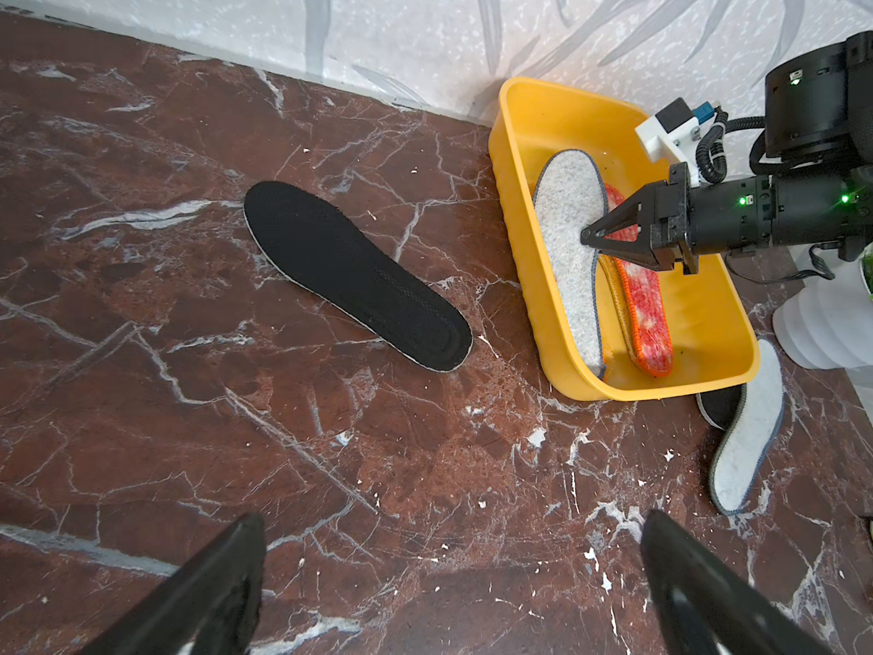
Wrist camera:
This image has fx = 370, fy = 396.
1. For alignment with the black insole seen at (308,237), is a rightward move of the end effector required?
Nope.
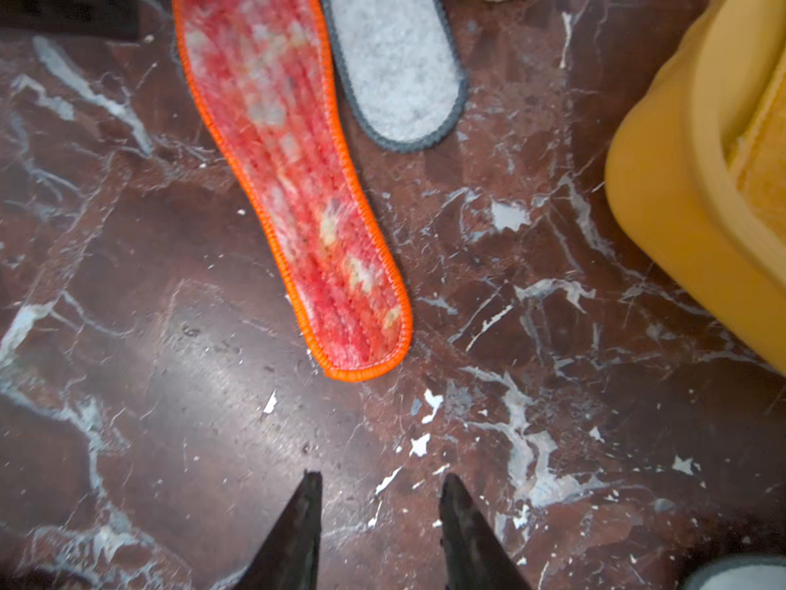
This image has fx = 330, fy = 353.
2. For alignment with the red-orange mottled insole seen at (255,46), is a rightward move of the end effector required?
Nope.
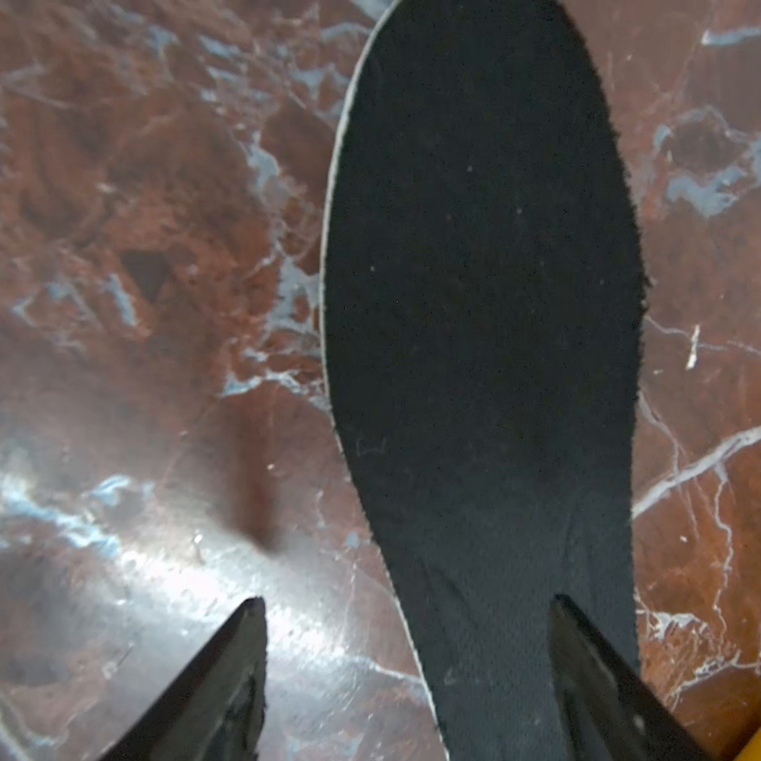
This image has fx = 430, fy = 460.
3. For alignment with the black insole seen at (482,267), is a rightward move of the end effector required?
Yep.
